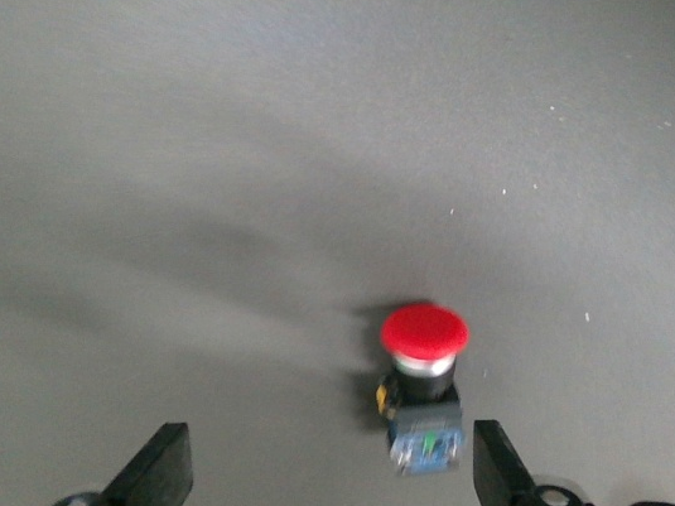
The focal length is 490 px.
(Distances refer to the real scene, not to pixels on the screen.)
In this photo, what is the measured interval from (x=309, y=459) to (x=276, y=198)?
0.147 m

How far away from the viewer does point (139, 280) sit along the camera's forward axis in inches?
8.88

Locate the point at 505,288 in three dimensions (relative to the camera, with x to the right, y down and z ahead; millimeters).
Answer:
(83, 18, 237)

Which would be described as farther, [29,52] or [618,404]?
[618,404]

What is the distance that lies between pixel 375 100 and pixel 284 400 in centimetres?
15.4

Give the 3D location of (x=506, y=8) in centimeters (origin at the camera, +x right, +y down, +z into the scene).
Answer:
(6.7, -9.7, 19.3)

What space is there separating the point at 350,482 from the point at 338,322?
104 millimetres

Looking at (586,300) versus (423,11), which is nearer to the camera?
(423,11)

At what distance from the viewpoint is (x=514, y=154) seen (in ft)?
0.700

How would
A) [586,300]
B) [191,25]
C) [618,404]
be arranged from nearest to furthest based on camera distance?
[191,25] → [586,300] → [618,404]

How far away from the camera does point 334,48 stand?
0.641ft

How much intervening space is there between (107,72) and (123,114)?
16mm

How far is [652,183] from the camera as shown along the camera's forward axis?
0.221 meters

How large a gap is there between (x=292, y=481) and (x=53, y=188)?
0.191 metres

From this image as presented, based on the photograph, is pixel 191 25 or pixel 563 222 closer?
pixel 191 25

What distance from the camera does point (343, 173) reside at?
0.213 meters

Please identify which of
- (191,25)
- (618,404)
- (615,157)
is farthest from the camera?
(618,404)

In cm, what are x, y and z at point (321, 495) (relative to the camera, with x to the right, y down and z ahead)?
(-0.9, 13.9, 27.6)

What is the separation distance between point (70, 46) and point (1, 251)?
93 mm

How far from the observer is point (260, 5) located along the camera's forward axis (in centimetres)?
18.9

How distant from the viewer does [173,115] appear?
0.202m

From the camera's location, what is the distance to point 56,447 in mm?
255

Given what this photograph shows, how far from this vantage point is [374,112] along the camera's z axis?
205 mm
